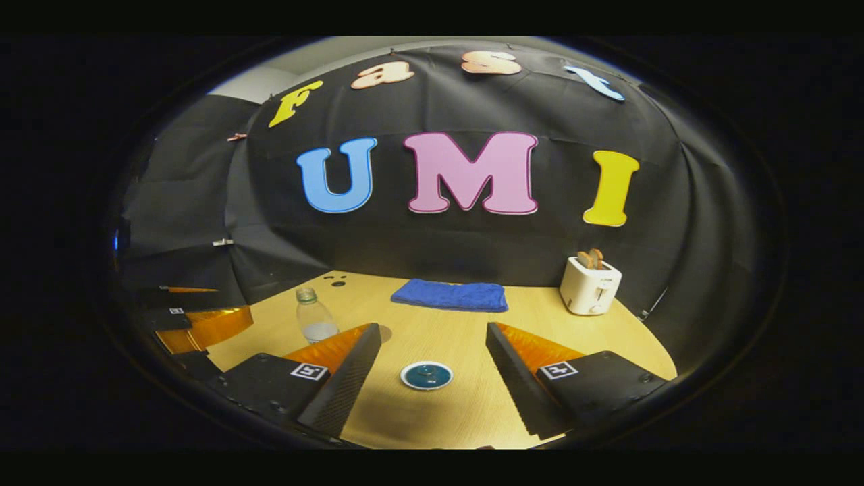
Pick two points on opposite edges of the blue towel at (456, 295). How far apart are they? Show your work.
True span ≈ 34.0 cm
Edge pixels: (396, 292), (504, 298)
Span in pixels = √((504 - 396)² + (298 - 292)²) = 108 px
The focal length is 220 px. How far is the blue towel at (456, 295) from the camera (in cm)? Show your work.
Depth = focal length · true span / span in pixels = 220 · 34.0 / 108 = 69.3 cm
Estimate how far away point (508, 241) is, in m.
0.660
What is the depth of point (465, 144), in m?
0.590
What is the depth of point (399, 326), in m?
0.523
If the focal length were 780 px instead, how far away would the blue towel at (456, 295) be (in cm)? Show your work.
Depth = focal length · true span / span in pixels = 780 · 34.0 / 108 = 245.6 cm
